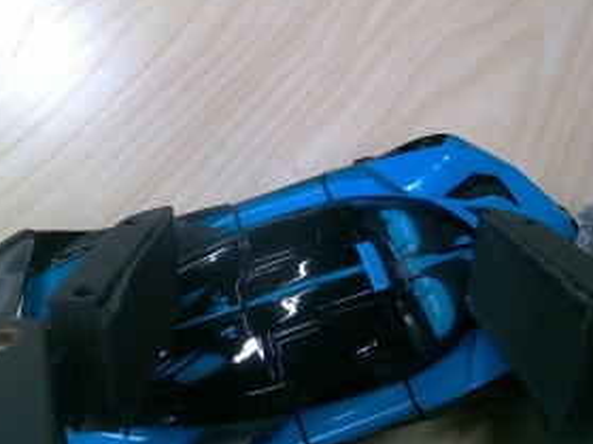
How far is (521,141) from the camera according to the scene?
159 mm

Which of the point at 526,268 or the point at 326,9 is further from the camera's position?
the point at 326,9

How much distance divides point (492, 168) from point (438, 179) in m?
0.01

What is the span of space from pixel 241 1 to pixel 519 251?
0.525 feet

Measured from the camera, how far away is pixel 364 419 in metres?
0.09

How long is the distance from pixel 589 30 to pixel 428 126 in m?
0.08

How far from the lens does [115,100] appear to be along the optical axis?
0.17m

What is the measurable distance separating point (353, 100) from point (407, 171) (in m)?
0.05

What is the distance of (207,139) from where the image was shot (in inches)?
6.27

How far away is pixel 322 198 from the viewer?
104mm

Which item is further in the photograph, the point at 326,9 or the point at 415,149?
the point at 326,9

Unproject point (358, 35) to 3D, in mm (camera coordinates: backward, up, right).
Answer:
(-181, 74, 24)

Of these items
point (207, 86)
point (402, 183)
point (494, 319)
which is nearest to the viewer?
point (494, 319)

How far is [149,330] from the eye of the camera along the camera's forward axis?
0.08 m

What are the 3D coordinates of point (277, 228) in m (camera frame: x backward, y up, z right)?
(-0.099, -0.001, -0.004)

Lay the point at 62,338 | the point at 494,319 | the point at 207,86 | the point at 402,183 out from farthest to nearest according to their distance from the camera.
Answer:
the point at 207,86 > the point at 402,183 > the point at 494,319 > the point at 62,338

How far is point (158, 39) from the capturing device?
0.18 m

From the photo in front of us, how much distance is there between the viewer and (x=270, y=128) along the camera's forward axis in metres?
0.16

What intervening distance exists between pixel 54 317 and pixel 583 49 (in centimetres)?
20.0

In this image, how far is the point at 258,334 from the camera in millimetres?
86

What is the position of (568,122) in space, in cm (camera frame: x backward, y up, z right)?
(-16.2, 3.5, 9.5)

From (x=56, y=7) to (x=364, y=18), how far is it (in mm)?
129

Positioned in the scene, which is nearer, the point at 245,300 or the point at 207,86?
the point at 245,300
